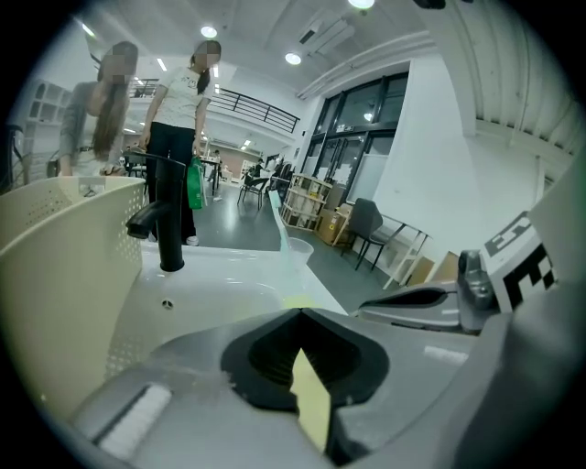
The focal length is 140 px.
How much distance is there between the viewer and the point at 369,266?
1895mm

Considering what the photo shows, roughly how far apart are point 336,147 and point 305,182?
220.5 centimetres

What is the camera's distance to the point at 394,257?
1.802 meters

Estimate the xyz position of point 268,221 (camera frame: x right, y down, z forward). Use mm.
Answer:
(-487, -287, 2263)

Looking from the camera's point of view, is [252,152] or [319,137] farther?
[252,152]

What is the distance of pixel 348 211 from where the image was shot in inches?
88.67

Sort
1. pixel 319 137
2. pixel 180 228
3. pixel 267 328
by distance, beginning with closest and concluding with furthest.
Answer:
pixel 267 328
pixel 180 228
pixel 319 137

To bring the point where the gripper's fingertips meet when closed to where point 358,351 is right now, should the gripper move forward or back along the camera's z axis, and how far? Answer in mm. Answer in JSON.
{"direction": "back", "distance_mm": 58}

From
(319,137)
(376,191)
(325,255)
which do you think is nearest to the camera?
(325,255)

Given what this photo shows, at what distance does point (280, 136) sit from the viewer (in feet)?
14.685

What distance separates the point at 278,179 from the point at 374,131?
9.681 feet

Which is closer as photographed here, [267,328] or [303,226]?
[267,328]

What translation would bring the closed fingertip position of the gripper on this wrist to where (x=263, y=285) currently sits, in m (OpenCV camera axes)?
(-0.074, 0.036, 0.141)

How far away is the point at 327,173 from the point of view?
3.514m

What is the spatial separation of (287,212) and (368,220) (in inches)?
54.67

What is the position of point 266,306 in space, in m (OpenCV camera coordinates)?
(-0.052, 0.115, 0.216)

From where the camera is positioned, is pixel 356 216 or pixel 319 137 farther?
pixel 319 137

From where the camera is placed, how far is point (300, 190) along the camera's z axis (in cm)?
208.7

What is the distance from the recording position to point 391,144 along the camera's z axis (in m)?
2.141

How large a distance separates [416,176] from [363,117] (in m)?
2.330

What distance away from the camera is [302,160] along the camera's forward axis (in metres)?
4.430

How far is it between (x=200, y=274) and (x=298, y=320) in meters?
0.210

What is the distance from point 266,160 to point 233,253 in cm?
577.9

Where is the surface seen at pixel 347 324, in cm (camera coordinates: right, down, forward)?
(2.9, 5.1, 7.1)

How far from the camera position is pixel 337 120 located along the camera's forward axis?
3339 millimetres

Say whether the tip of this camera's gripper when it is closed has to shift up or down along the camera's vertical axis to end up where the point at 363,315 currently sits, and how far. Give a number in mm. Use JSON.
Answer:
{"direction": "down", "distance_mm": 28}

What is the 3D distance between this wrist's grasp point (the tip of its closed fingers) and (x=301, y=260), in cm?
16.3
